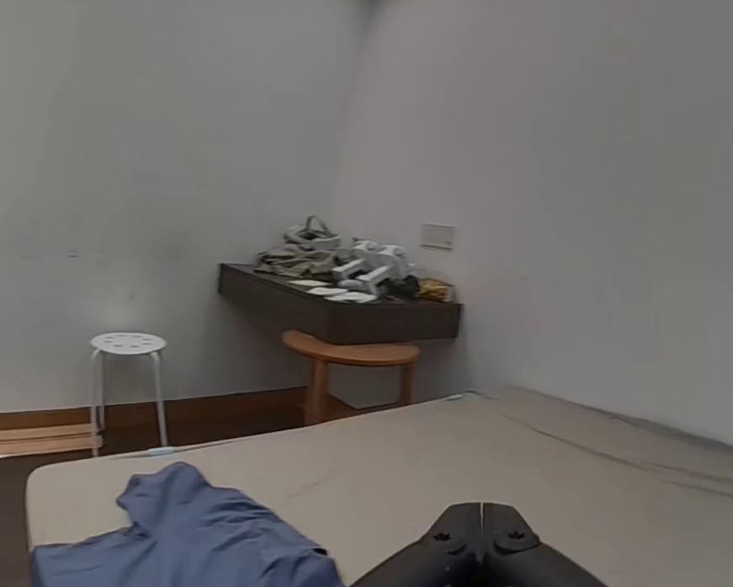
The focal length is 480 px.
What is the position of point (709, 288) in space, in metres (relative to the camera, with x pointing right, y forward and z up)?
(0.978, 1.122, 0.021)

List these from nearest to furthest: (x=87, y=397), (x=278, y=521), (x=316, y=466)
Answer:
(x=278, y=521) < (x=316, y=466) < (x=87, y=397)

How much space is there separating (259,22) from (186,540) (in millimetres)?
2153

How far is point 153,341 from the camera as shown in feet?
5.968

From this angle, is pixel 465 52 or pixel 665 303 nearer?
pixel 665 303

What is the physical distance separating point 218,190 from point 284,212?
0.352 m

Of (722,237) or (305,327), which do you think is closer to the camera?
(722,237)

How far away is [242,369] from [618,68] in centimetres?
207.0

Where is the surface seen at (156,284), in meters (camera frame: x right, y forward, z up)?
(-0.919, 1.979, 0.044)

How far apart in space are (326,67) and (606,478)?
7.257ft

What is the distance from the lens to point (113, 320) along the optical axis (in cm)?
187.6

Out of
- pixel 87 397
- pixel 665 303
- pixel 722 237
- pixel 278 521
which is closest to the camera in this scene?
pixel 278 521

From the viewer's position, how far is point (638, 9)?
1273 millimetres

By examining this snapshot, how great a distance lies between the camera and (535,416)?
1.300m

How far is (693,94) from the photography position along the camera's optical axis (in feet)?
3.761

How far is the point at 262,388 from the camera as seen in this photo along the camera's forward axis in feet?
7.841

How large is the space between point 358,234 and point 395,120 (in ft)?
1.860

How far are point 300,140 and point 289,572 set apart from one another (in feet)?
6.723

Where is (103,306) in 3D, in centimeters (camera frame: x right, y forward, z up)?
(-110.8, 184.2, -4.7)

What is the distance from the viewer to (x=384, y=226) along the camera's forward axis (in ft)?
7.146

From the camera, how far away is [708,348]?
1.118 metres

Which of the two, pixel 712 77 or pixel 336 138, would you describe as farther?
pixel 336 138

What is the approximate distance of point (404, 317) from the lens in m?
1.644
